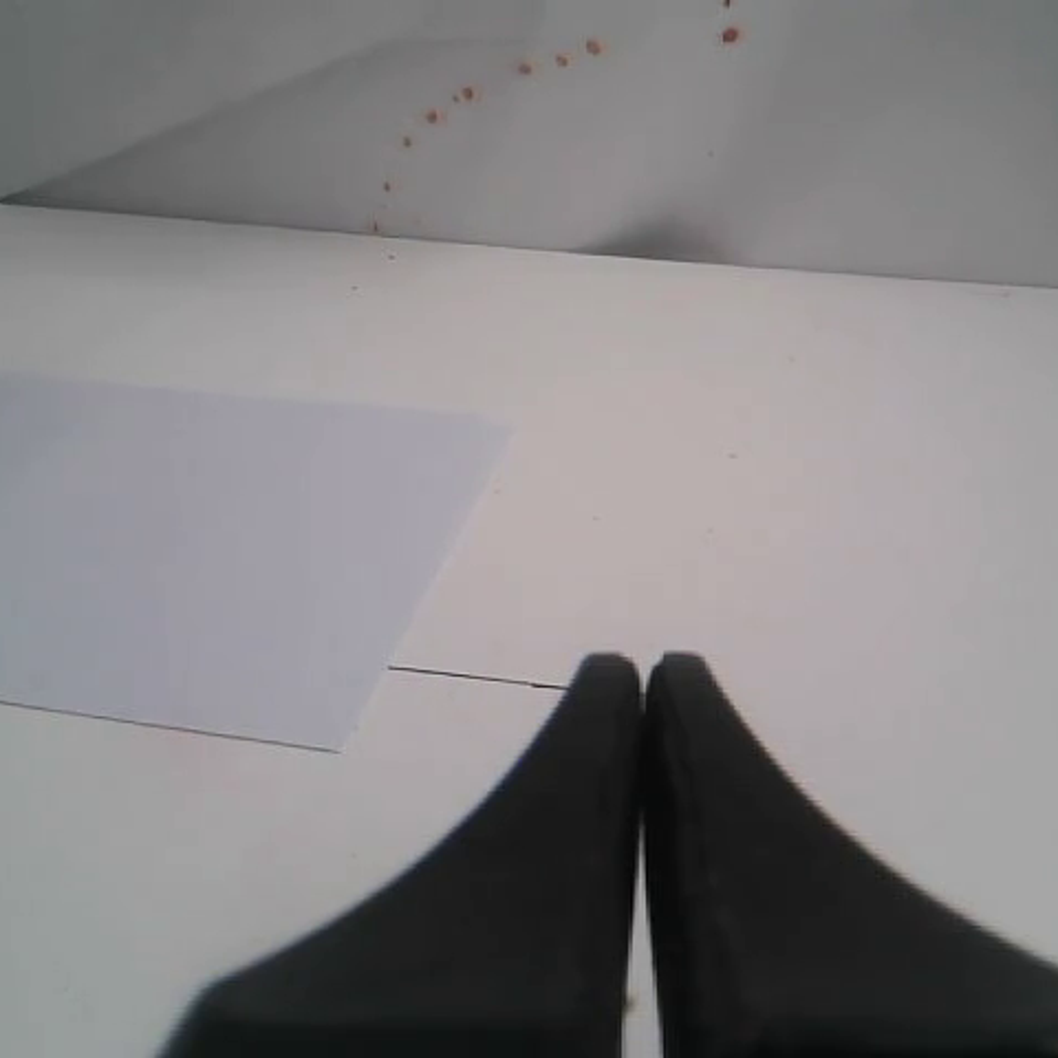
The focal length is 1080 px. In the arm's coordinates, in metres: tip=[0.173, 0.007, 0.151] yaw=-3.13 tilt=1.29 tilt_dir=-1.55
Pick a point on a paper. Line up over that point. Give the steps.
Paper: at (150, 556)
Going straight down, the gripper lands: below the image
Gap right in the image: about -0.182 m
Gap up in the image: about 0.250 m
Image right, in the arm's axes = (cos(yaw), sin(yaw)) = (cos(-3.13), sin(-3.13)) = (-1.000, -0.012)
Image up, in the arm's axes = (-sin(yaw), cos(yaw)) = (0.012, -1.000)
Move = gap right * image right + gap up * image up = -0.182 * (-1.000, -0.012) + 0.250 * (0.012, -1.000) = (0.185, -0.248) m
Target = tip + move = (0.173, 0.007) + (0.185, -0.248) = (0.358, -0.241) m
Distance to move = sqrt(0.185^2 + (-0.248)^2) = 0.309 m
Lined up before the move (within 0.02 m)? 0.309 >= 0.02, so no
